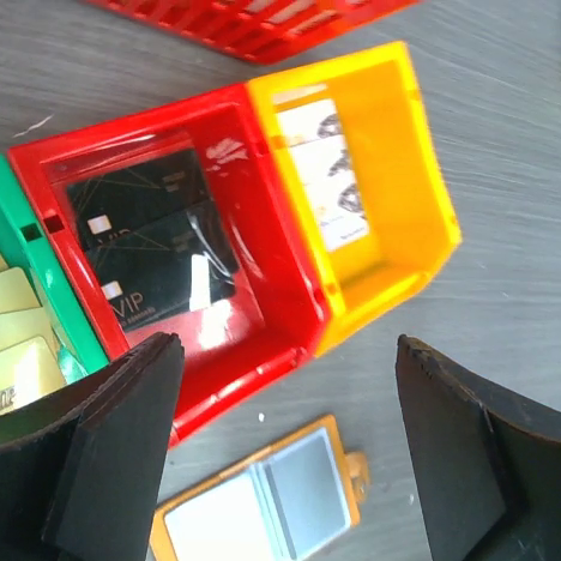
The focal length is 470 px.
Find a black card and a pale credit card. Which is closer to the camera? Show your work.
Black card: pixel (162, 270), depth: about 30.2 cm
Pale credit card: pixel (2, 293), depth: about 25.7 cm
Compare the depths: 25.7 < 30.2
Answer: pale credit card
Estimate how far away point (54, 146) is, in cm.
20.1
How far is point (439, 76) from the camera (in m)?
0.423
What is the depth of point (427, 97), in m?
0.416
